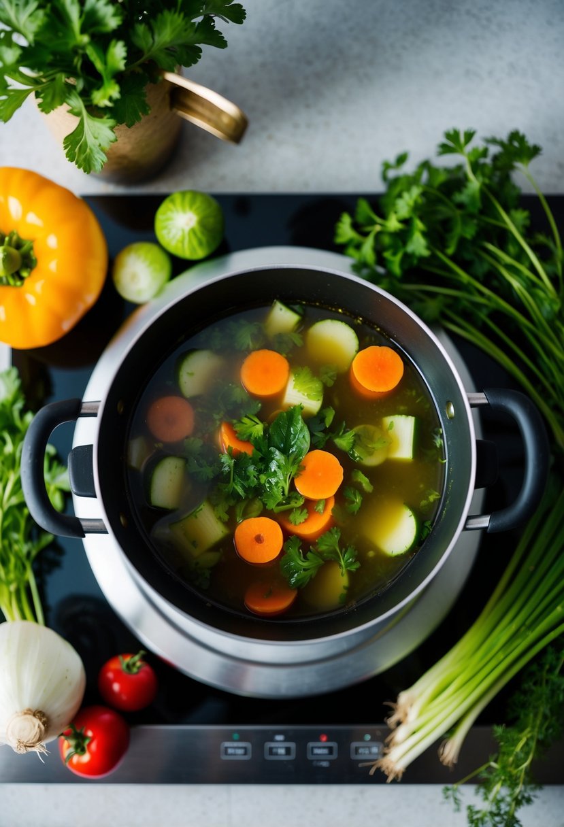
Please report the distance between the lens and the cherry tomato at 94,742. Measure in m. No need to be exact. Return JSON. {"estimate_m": 0.68}
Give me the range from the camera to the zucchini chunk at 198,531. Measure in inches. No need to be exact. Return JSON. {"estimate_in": 27}
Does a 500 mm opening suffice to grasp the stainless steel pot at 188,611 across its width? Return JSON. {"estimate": true}
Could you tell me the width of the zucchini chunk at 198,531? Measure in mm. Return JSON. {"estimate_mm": 31}
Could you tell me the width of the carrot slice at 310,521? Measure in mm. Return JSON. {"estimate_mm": 32}
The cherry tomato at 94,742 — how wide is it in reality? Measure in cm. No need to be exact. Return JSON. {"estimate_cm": 4}
